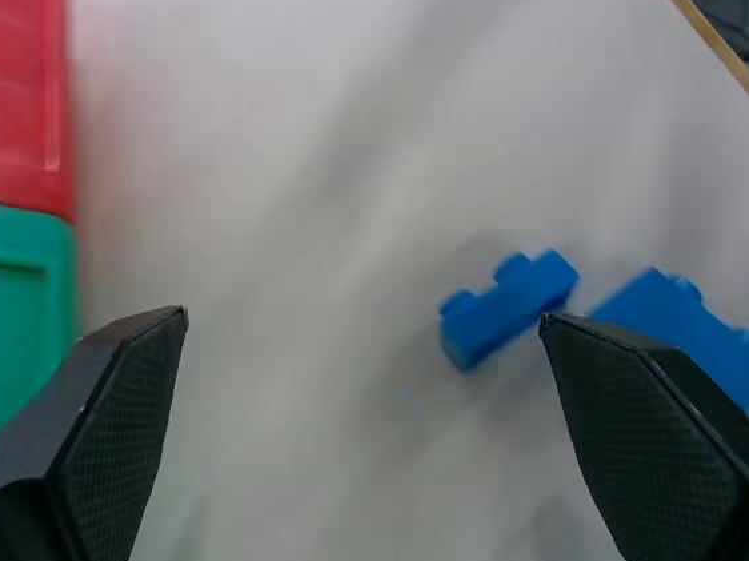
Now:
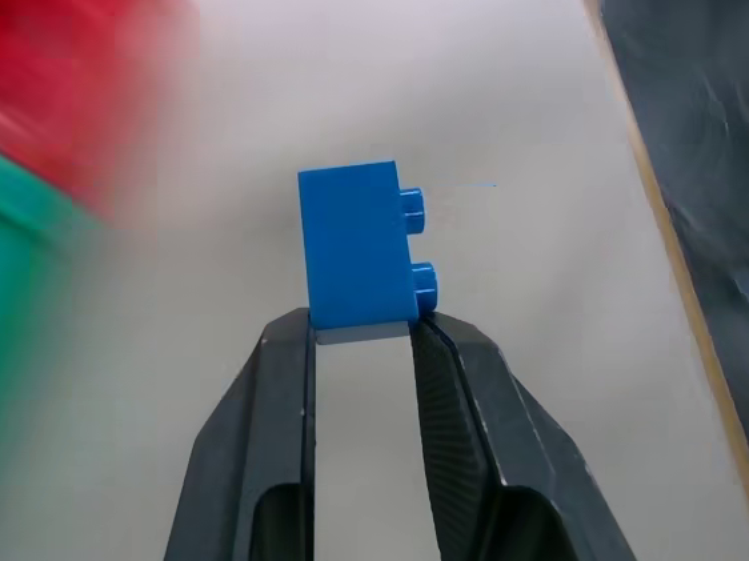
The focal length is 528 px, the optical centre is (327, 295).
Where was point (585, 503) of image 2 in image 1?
on the gripper
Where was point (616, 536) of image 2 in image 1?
on the gripper
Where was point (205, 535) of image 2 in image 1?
on the gripper
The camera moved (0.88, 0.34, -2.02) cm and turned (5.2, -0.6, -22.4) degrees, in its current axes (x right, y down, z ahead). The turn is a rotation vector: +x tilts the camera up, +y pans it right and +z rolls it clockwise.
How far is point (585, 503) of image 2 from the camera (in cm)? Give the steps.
In image 1: it moves with the camera, so can't triangulate
Estimated depth ≈ 5.8 cm
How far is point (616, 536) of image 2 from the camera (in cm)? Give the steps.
In image 1: it moves with the camera, so can't triangulate
Estimated depth ≈ 5.7 cm
